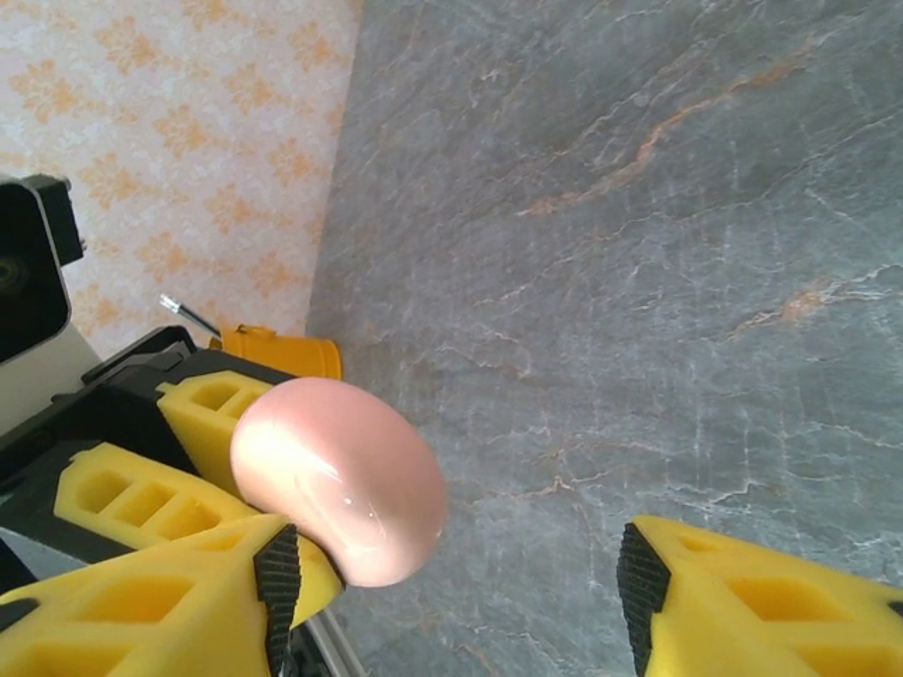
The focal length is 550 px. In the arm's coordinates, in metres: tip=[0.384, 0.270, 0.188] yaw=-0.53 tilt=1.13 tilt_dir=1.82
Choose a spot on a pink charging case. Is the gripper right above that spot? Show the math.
Pink charging case: at (340, 480)
Where the gripper would land: (871, 506)
Error right in the picture ~ -0.016 m
Error up in the picture ~ 0.009 m
Picture right, in the arm's axes = (cos(yaw), sin(yaw)) = (cos(-0.53), sin(-0.53)) = (0.863, -0.506)
Picture up, in the arm's axes = (-sin(yaw), cos(yaw)) = (0.506, 0.863)
Move = error right * picture right + error up * picture up = -0.016 * (0.863, -0.506) + 0.009 * (0.506, 0.863) = (-0.009, 0.016) m
Target = tip + move = (0.384, 0.270) + (-0.009, 0.016) = (0.375, 0.286) m
Length of the move = sqrt((-0.009)**2 + 0.016**2) = 0.018 m
Lined up (within 0.02 m)? 0.018 < 0.02, so yes
